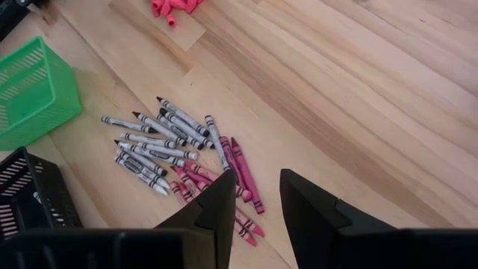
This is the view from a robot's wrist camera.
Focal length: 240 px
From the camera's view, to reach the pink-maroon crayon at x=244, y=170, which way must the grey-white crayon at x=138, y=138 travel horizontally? Right
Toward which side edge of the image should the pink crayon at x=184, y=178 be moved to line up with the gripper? Right
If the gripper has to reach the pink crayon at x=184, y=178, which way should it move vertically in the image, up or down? Down
